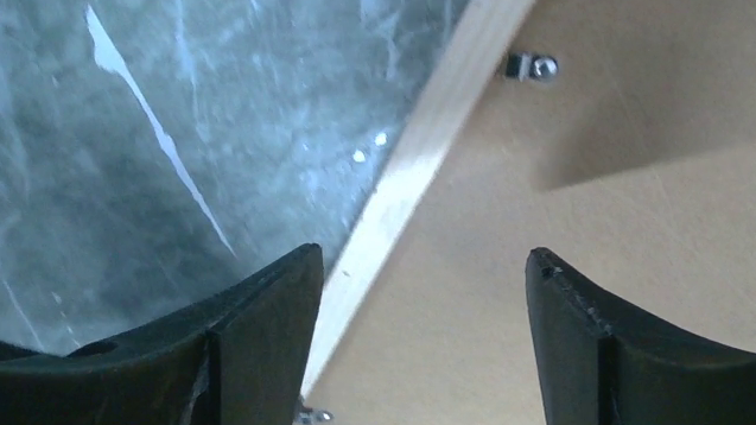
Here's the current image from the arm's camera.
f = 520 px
the small metal clip near <527, 65> sideways correction ... Right by 0.030 meters.
estimated depth of the small metal clip near <527, 65> ... 0.151 meters.
